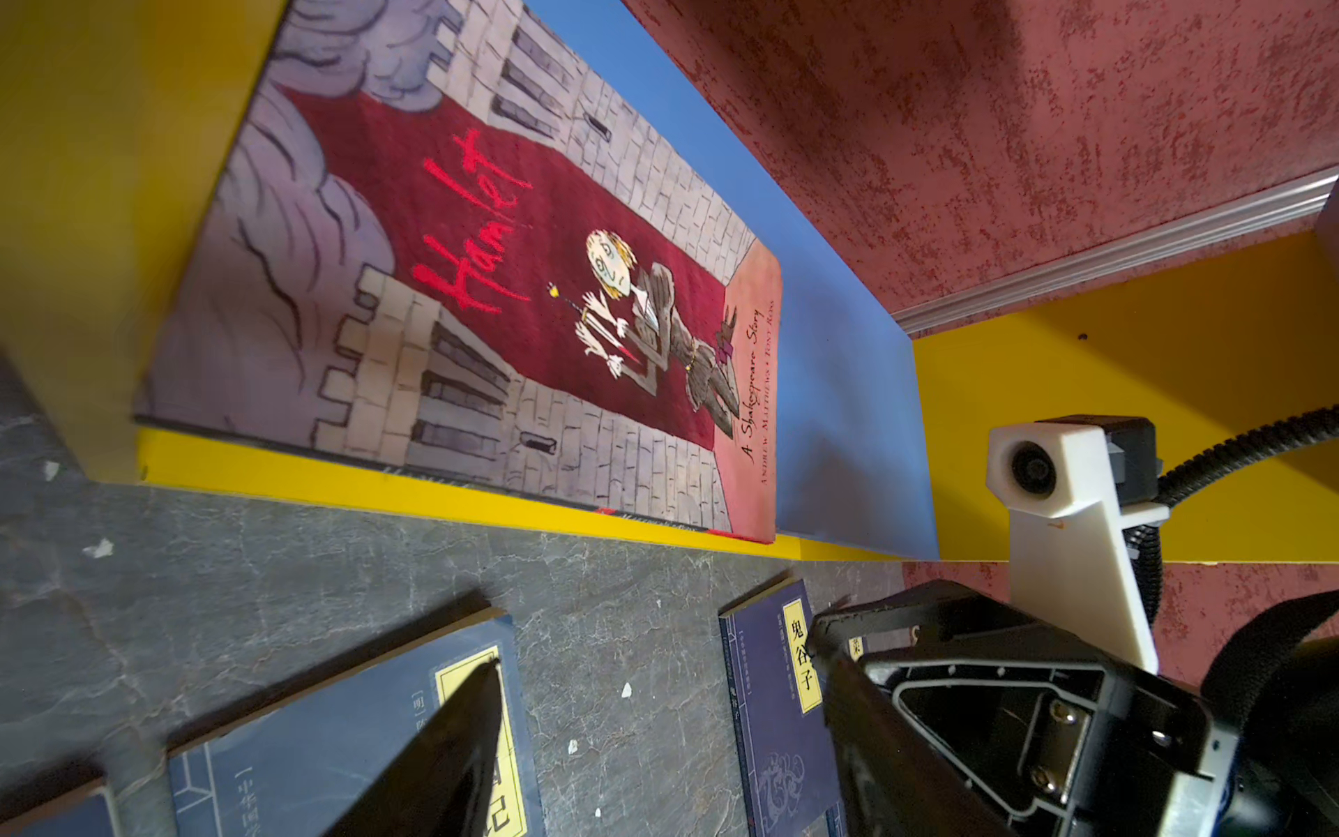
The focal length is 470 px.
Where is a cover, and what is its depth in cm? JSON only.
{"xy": [476, 298], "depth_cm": 12.4}
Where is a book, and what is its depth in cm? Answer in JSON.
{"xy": [276, 771], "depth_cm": 18.3}
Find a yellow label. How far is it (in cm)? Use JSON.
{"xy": [504, 806], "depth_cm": 23.9}
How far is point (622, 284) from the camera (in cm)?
16.3
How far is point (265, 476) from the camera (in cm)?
19.3
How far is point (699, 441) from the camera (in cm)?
18.3
